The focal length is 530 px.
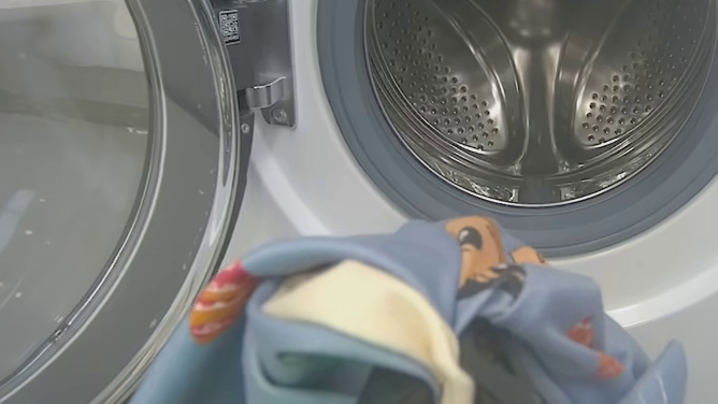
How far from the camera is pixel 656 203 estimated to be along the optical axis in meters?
0.38

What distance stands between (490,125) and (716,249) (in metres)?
0.21

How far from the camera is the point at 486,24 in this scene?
16.07 inches

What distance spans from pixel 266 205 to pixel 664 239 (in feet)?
1.06

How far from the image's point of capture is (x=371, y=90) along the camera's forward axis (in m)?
0.41

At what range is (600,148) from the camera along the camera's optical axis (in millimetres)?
406

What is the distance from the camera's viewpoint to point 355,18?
0.37 meters

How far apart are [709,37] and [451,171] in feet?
0.72

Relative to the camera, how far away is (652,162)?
0.38m

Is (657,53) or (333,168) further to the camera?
(333,168)

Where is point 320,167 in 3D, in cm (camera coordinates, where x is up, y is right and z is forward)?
(2.7, -2.9, 43.8)

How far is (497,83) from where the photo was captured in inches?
16.41

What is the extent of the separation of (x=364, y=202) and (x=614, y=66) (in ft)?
0.74

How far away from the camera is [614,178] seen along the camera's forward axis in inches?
15.93

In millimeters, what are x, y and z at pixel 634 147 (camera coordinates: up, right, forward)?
(42, 217, 392)
